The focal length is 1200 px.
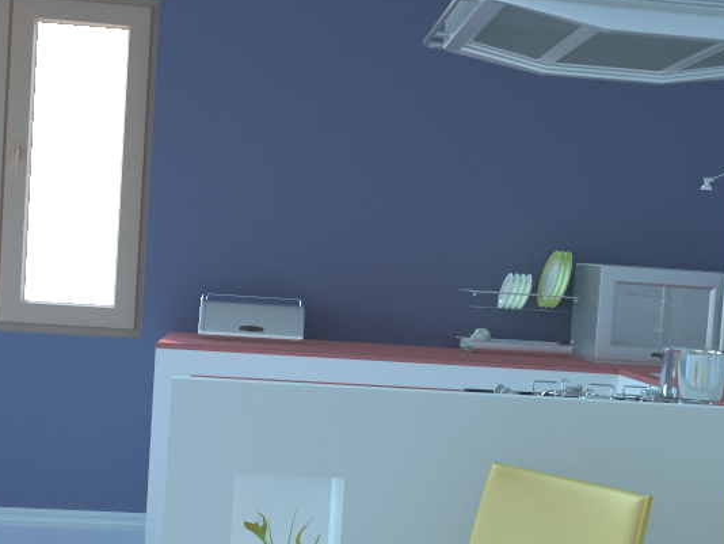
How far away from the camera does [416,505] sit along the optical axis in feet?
7.73

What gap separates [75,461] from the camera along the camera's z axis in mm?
4473

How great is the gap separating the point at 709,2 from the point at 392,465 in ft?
3.62

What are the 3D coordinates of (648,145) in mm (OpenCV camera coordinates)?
(1106, -485, 4634)

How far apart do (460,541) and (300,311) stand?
1.98 metres

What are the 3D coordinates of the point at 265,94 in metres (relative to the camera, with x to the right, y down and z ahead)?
(-0.36, -0.66, 4.52)

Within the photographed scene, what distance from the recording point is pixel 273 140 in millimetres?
4521

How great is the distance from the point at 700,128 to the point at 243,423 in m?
2.91

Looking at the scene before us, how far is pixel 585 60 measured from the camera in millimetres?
2890

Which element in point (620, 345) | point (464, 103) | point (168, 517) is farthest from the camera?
point (464, 103)

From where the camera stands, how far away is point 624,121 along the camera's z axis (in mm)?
4626

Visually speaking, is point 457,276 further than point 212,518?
Yes

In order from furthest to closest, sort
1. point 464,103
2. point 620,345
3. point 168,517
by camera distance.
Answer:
point 464,103 > point 620,345 > point 168,517

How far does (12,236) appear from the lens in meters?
4.49

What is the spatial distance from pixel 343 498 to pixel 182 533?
320 millimetres

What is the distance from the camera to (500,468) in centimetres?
214

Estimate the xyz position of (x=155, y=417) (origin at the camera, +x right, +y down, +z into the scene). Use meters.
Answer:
(-0.67, 0.47, 3.90)

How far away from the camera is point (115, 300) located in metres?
4.52

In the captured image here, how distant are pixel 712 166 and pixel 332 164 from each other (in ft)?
4.83

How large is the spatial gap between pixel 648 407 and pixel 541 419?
8.7 inches

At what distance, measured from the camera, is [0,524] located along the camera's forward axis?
444 centimetres

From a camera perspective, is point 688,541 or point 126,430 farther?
point 126,430

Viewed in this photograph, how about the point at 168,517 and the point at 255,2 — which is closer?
the point at 168,517
